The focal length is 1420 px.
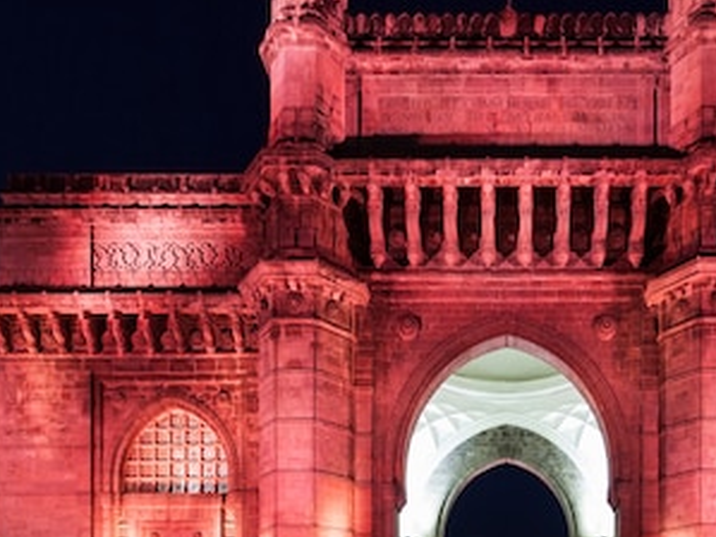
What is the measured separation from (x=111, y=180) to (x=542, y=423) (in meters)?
18.3

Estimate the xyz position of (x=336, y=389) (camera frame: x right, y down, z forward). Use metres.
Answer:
(-0.49, 2.82, 33.39)

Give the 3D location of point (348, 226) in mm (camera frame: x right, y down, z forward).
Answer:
(-228, -1043, 35563)

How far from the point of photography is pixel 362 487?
112 feet

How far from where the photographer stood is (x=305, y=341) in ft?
107

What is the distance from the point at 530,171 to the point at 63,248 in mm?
12418

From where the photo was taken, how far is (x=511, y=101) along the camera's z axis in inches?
1416

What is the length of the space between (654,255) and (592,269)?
1.63 metres

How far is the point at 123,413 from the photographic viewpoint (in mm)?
36570

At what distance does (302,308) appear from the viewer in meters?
32.8

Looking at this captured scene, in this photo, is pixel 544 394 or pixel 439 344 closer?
pixel 439 344

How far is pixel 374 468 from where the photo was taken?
3446cm

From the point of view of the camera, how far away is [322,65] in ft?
114

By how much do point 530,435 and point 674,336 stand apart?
17413 millimetres

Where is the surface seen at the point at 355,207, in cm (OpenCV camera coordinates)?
(-5, -151, 3526)

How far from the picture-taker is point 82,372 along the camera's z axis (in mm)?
36741

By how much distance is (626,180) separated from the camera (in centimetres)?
3373

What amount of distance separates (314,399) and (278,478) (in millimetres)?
1937

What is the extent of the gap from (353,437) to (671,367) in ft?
25.5
